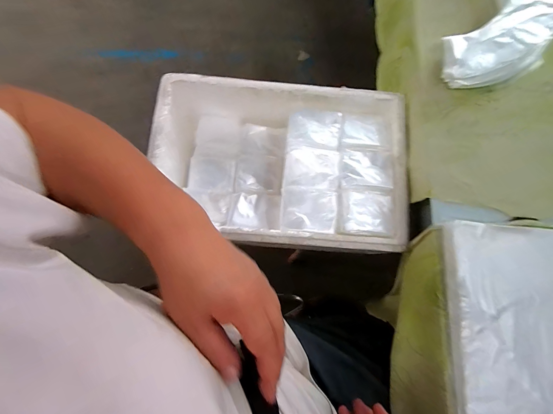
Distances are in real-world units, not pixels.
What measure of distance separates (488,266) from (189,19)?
1449 millimetres

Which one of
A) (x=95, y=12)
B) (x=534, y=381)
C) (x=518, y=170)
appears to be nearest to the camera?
(x=534, y=381)

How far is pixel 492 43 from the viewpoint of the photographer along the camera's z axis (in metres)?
0.37

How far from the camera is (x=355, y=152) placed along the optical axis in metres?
0.43

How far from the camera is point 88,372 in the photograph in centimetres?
14.3

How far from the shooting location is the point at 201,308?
19.9 cm

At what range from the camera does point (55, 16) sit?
123.9 centimetres

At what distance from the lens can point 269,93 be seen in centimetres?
44.6

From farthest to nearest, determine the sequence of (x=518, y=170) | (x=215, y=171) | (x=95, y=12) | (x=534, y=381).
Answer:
(x=95, y=12) > (x=215, y=171) > (x=518, y=170) > (x=534, y=381)

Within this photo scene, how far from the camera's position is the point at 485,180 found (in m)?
0.36

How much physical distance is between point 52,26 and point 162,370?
68.91 inches

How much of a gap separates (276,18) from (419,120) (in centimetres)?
110.9

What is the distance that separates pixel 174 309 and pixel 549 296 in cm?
41.7

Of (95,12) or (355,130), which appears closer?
(355,130)

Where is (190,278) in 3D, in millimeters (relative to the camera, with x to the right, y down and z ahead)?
(-64, 53, 198)

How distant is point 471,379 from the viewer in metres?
0.29

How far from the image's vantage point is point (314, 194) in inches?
16.09

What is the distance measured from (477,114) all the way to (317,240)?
0.986 ft

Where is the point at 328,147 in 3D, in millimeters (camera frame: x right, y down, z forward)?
(85, -98, 436)

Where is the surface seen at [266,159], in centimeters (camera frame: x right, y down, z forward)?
(-2.0, -8.9, 49.9)

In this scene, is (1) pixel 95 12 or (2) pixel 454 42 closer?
(2) pixel 454 42

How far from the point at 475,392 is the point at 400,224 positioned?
21.3 cm

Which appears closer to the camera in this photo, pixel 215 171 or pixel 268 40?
pixel 215 171
